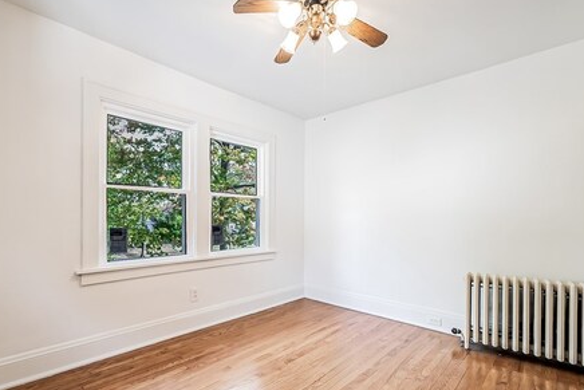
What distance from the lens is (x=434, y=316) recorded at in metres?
3.22

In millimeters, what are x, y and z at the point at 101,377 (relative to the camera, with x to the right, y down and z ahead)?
(-1389, 1320, 1976)

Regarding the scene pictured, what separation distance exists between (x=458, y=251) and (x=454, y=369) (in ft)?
3.81

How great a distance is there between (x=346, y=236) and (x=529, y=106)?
216 centimetres

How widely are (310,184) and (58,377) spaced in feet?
11.3

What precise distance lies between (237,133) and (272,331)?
7.22 feet

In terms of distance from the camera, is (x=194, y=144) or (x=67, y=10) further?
(x=194, y=144)

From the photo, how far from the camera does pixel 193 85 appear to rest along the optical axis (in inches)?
121

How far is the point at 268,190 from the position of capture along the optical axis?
3.93 metres

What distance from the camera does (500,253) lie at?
2.97 m

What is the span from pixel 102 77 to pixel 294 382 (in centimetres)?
278

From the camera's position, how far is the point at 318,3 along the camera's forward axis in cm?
190

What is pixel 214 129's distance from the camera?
10.8ft

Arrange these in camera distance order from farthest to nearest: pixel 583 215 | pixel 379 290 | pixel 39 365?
pixel 379 290 → pixel 583 215 → pixel 39 365

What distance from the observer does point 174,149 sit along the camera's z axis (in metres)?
2.98

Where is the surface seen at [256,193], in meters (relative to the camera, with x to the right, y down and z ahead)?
(-0.49, 0.00, 3.90)

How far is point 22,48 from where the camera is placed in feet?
6.52

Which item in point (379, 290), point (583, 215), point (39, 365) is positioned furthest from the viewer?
point (379, 290)

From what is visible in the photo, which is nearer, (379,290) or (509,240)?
(509,240)

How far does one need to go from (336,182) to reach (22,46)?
337 cm

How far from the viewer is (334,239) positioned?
4100 millimetres

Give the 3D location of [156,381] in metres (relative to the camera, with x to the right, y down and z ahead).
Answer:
(-0.97, 1.32, 1.97)

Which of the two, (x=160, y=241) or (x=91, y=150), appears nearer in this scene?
(x=91, y=150)
